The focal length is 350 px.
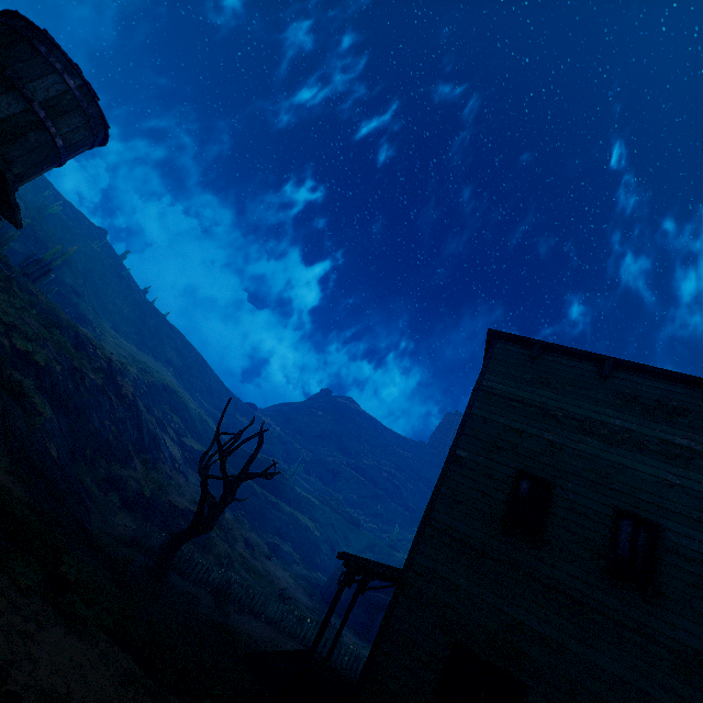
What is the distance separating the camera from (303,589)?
3167 cm

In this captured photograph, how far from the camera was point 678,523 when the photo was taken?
24.0 ft

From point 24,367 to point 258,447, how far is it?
1166cm

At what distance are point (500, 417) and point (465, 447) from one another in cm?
131

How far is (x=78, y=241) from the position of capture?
64.1 meters

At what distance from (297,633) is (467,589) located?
41.0 feet

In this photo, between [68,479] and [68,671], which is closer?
[68,671]

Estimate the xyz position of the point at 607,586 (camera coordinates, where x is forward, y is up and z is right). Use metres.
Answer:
(6.92, -4.62, 5.05)

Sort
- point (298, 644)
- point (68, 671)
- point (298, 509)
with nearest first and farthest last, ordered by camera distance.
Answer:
point (68, 671)
point (298, 644)
point (298, 509)

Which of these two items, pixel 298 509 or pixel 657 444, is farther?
pixel 298 509

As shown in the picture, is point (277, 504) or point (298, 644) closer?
point (298, 644)

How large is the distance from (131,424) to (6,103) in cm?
2390

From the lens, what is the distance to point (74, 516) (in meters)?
9.59

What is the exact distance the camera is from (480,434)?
931cm

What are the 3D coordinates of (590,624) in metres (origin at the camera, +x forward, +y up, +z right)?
(6.63, -5.15, 4.51)

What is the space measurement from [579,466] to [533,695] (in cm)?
455

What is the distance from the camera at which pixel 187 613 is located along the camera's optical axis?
1102 centimetres

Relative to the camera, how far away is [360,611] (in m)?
31.0

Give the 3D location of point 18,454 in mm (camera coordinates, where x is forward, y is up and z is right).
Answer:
(8633, -2522, -8188)

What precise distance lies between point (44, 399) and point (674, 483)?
23.1 m

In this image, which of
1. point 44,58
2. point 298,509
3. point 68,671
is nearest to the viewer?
point 68,671

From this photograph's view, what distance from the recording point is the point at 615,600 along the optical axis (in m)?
6.77

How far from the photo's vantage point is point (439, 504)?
8.45 meters
